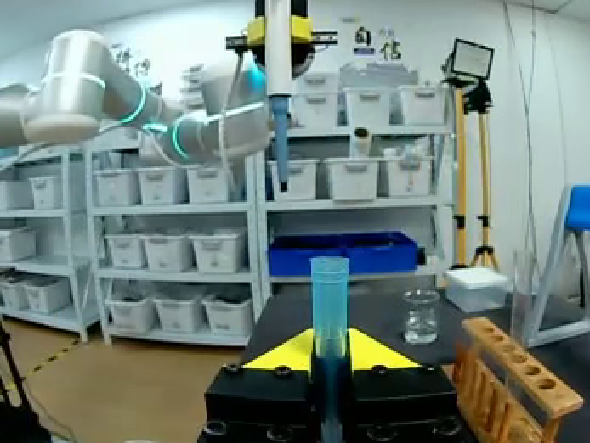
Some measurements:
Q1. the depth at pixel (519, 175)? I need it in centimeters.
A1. roughly 237.0 centimeters

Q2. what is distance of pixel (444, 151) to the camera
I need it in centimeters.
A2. roughly 227.0 centimeters

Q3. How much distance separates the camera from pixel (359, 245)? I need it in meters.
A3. roughly 2.378 meters

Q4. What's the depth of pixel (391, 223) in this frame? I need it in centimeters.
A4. roughly 251.6 centimeters

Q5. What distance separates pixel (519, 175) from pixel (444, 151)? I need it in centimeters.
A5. roughly 72.8 centimeters

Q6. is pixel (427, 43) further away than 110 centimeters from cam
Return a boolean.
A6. true

